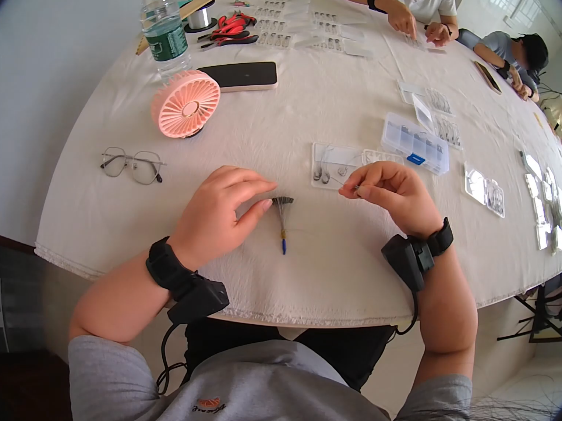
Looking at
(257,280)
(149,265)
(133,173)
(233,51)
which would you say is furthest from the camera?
(233,51)

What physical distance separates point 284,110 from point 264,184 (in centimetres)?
15.6

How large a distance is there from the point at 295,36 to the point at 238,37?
125mm

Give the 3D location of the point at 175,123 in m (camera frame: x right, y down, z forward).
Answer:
(-0.127, -0.103, 0.235)

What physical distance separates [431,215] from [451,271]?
0.248ft

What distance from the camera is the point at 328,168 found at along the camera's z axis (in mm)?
299

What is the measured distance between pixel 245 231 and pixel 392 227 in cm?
19.6

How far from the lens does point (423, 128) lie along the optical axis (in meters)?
0.331

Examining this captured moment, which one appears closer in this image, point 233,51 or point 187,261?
point 187,261

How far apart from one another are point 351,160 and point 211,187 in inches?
7.68

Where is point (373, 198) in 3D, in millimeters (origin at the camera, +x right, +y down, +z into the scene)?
(93, -12, 215)

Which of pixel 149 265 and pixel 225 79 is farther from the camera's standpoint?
pixel 225 79

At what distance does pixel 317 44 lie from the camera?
38.3cm

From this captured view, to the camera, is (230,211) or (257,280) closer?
(230,211)

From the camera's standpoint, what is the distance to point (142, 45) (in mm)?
281

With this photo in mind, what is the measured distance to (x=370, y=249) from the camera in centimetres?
27.2

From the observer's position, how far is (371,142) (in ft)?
1.036

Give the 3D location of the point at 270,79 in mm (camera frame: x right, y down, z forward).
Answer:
(-17, -216, 326)

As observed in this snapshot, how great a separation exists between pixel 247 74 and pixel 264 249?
287 millimetres

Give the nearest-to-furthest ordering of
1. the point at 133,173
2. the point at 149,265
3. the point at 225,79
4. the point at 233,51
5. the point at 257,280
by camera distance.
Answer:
the point at 149,265 < the point at 257,280 < the point at 133,173 < the point at 225,79 < the point at 233,51

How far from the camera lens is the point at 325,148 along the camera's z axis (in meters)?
0.307

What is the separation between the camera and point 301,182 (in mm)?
292

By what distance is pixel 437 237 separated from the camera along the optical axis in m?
0.208
